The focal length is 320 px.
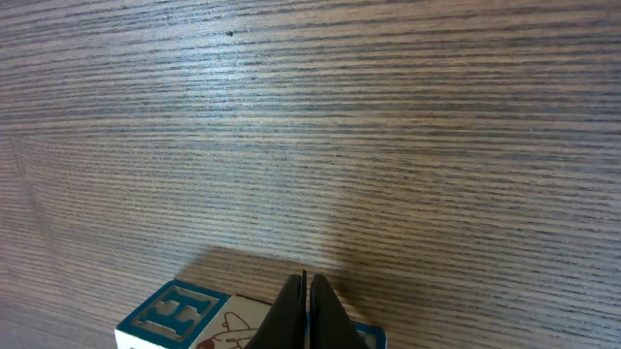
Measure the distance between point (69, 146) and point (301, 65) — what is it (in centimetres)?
10.9

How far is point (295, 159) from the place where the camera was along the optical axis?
3.96 inches

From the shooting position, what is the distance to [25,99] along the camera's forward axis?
0.434ft

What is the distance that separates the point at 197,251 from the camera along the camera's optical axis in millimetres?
125

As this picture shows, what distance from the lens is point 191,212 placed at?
0.396ft

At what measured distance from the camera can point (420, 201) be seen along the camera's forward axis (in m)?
0.092

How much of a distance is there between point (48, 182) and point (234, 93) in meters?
0.109

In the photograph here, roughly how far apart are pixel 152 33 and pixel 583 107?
0.124 meters

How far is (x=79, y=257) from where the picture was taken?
0.151 m

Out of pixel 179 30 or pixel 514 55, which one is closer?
pixel 514 55

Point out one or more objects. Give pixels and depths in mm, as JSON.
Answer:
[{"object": "blue-green letter", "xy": [179, 312], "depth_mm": 116}]

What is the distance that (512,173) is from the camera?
0.269ft

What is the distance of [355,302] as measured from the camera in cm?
10.9

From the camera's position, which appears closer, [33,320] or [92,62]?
[92,62]

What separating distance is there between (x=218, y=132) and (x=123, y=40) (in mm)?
47

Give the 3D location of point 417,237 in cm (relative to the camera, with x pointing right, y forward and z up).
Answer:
(3.3, 9.5, -1.9)

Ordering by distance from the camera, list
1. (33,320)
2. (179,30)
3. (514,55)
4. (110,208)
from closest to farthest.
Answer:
(514,55), (179,30), (110,208), (33,320)

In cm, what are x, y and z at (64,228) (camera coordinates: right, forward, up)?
(-11.6, 14.9, -2.6)
